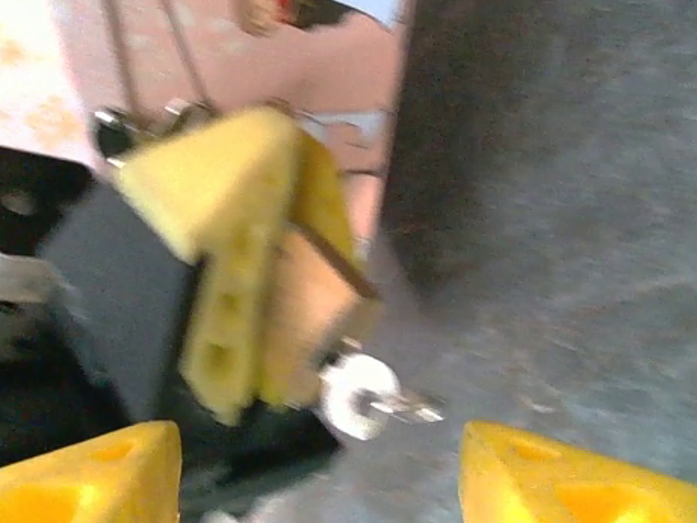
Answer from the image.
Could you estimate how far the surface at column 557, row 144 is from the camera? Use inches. 7.6 inches.
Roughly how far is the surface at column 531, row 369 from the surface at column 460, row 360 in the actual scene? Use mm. 36 millimeters.
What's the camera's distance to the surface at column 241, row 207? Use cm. 11.6 centimeters.
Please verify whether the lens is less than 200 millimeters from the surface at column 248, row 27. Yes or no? Yes.
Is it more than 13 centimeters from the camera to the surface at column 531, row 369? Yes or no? Yes.
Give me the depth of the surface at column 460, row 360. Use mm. 232 millimeters.
